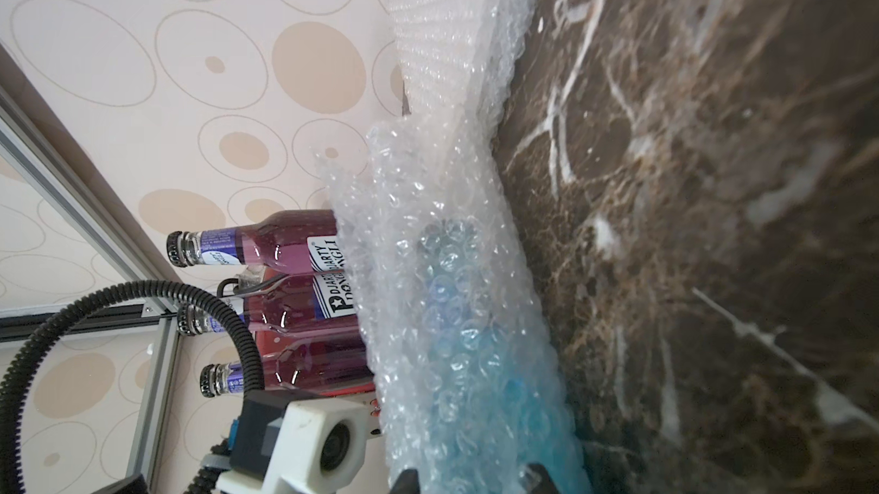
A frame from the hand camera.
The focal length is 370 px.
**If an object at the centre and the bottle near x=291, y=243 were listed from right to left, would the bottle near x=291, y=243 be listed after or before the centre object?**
After.

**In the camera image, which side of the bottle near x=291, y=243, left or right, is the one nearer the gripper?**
Right.

